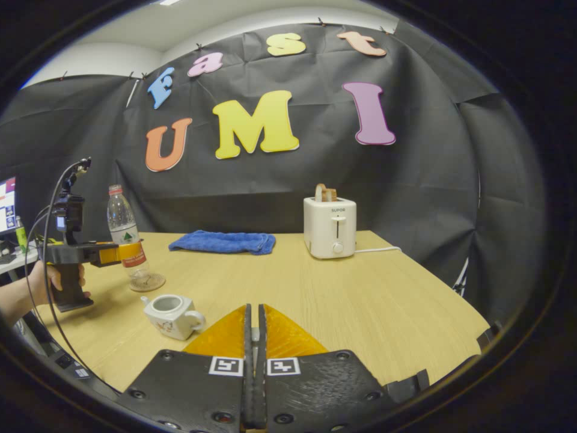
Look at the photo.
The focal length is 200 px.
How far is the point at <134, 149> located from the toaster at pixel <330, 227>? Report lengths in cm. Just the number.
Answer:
115.1
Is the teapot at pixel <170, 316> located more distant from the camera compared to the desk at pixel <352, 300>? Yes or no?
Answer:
no
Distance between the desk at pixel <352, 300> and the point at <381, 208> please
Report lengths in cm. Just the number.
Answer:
47.9
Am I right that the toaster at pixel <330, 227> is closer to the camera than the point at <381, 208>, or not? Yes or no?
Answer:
yes
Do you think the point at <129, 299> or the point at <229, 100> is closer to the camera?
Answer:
point at <129, 299>
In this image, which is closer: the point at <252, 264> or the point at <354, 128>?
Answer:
point at <252, 264>
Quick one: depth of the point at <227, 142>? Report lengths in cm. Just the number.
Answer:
72.6
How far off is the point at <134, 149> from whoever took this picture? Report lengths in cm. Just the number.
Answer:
78.5
